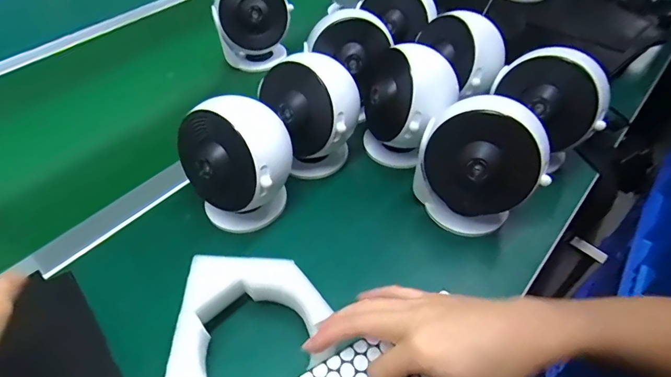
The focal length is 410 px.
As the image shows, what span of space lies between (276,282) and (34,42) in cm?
101.0

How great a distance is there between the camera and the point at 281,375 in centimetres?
33.3

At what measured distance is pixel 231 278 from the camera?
12.91 inches

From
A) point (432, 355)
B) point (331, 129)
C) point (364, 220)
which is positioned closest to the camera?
point (432, 355)

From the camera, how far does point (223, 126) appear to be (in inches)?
13.61

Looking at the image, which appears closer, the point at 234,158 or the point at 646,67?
the point at 234,158

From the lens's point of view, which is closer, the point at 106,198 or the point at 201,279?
the point at 201,279

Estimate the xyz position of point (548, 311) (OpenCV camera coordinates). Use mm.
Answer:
(138, 80, 262)

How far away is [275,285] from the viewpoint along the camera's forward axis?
326mm

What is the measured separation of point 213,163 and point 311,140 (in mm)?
102

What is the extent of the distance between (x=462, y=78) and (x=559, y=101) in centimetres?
10.5

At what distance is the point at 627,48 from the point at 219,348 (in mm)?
637

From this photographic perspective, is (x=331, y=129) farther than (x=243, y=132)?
Yes

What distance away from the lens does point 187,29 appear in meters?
0.605

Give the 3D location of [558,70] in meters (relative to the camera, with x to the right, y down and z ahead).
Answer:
(0.216, -0.114, 0.392)

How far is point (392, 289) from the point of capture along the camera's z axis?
0.287 metres

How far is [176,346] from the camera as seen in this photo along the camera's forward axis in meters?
0.290

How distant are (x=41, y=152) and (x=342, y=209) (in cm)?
36.9

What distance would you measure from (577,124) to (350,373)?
32.1 centimetres

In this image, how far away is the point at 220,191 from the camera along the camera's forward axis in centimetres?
37.9

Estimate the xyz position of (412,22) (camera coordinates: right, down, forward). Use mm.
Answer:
(98, -212, 518)

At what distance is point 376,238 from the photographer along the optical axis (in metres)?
0.445

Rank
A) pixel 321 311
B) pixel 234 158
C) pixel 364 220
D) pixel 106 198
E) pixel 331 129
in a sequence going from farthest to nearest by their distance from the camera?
pixel 106 198, pixel 364 220, pixel 331 129, pixel 234 158, pixel 321 311
